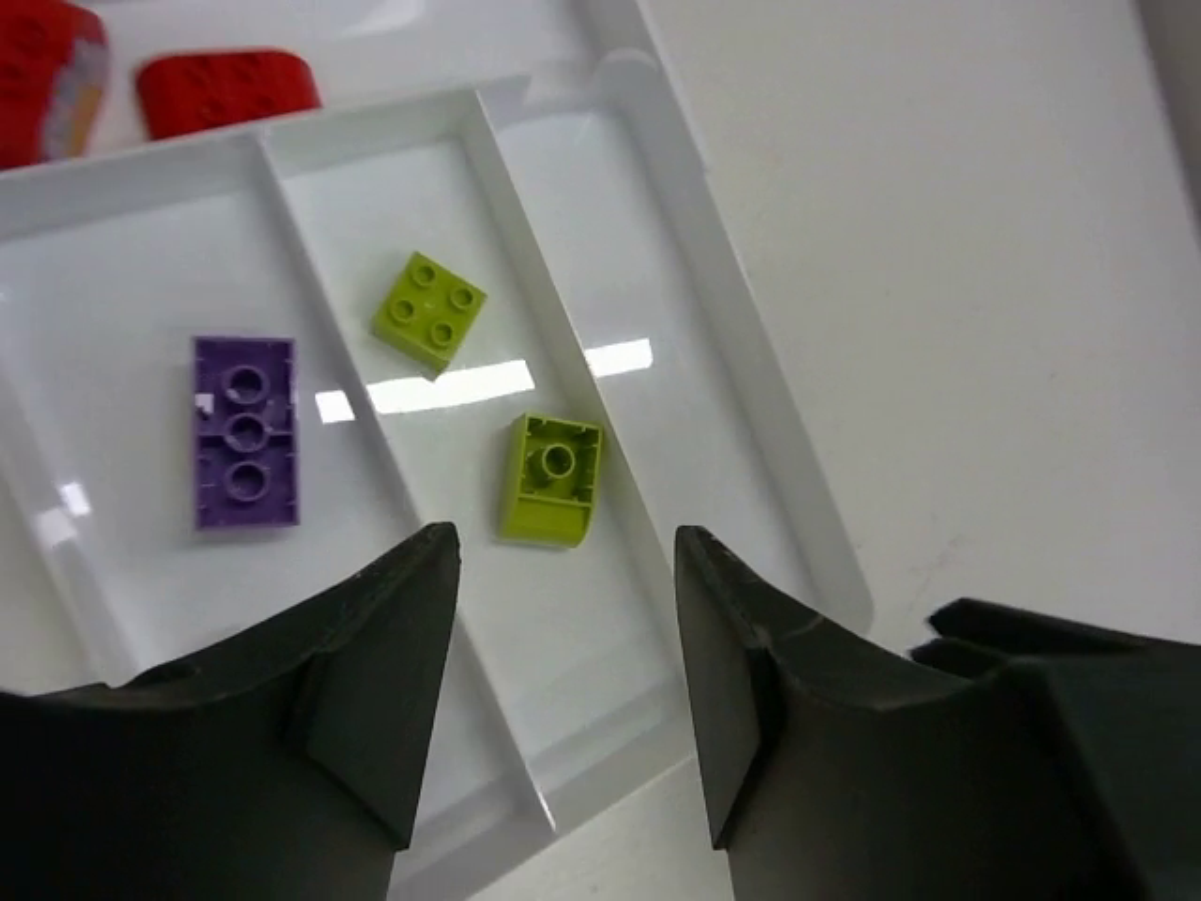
How long does the printed purple brick measure from end to end (centimetres)? Roughly is fine. Answer in JSON.
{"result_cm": 6}
Measure the printed purple brick at (244,374) to the white tray at (552,183), straight line. Report lengths in centimetres. Roughly is fine. Answer in JSON.
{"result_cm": 15}
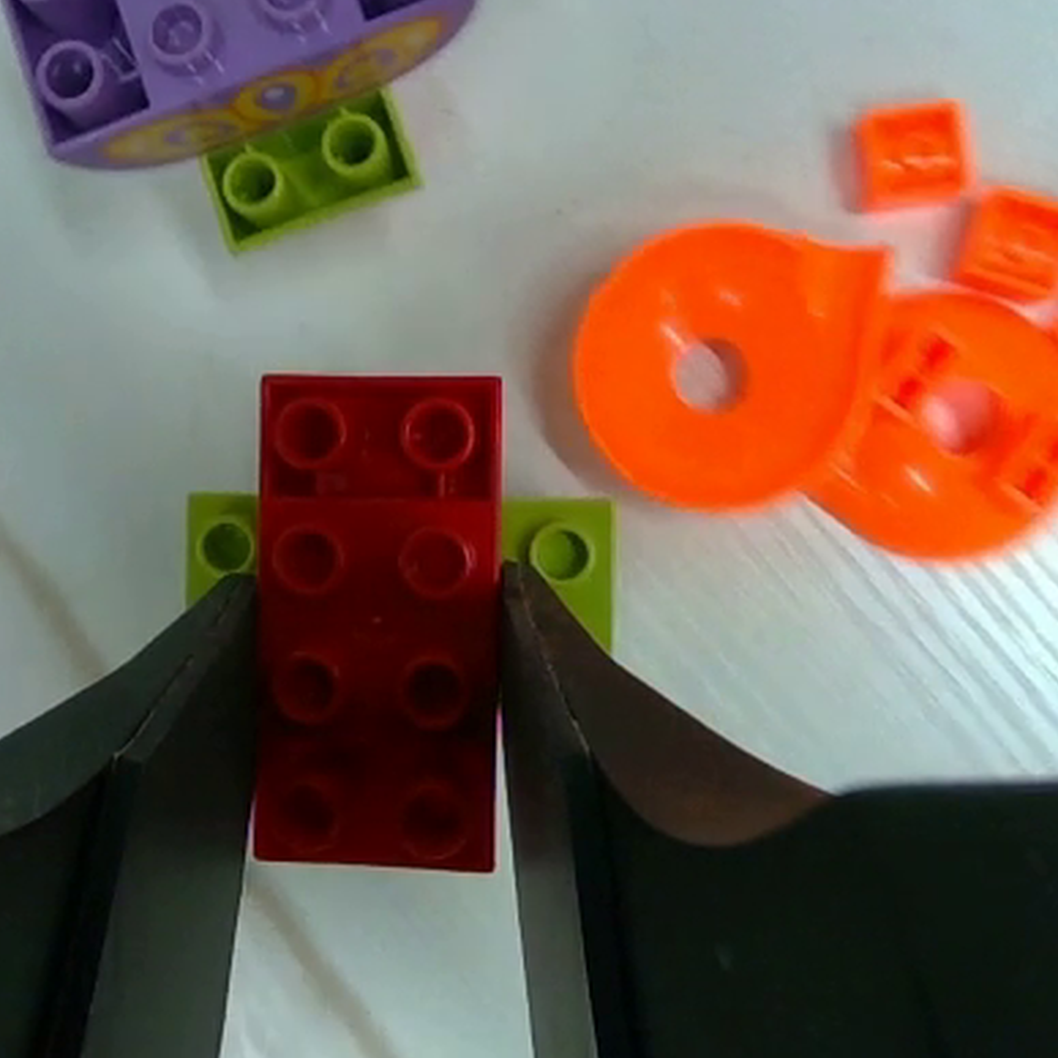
Measure the round translucent orange lego at (726,350) to the lime-green brick at (344,159), straight line. Report lengths in centimetres. Roughly is fine. Answer in JSON.
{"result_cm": 7}
